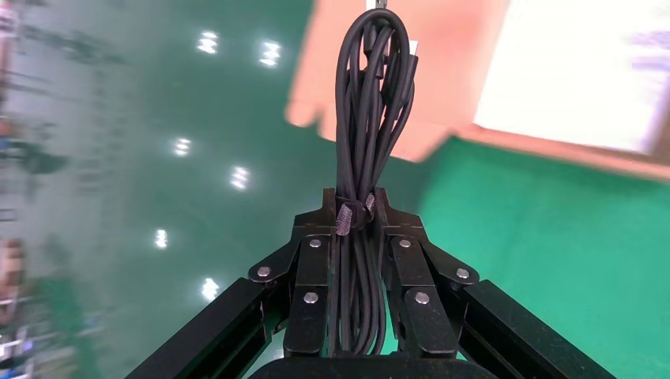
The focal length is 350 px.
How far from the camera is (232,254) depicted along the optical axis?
0.570 meters

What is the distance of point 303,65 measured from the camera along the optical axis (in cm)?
47.2

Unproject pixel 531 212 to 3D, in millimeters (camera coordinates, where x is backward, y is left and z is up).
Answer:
(-337, -192, -19)

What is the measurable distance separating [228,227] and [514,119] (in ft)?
1.469

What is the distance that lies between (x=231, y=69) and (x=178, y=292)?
1.449 feet

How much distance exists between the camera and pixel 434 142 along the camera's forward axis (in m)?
0.361

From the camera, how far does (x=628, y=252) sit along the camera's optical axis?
0.969ft

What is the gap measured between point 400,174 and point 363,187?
0.271 meters

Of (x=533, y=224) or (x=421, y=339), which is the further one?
(x=533, y=224)

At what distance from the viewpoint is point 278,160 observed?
507mm

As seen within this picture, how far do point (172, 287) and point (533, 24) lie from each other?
73.3 centimetres

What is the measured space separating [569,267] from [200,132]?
0.591 m

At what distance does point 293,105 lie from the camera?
0.485 meters

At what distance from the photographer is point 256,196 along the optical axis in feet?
1.755

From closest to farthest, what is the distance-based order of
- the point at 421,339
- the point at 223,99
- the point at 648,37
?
the point at 421,339, the point at 648,37, the point at 223,99

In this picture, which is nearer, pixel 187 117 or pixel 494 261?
pixel 494 261

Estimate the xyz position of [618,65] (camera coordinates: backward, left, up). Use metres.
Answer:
(-0.299, -0.248, 0.113)

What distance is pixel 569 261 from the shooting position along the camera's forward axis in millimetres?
319

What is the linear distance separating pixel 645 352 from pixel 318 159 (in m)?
0.379

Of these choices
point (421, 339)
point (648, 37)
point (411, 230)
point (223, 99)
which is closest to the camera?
point (421, 339)

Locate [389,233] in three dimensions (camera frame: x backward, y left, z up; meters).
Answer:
(-0.129, -0.020, -0.015)

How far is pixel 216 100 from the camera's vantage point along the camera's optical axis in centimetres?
60.1

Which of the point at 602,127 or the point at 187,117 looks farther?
the point at 187,117
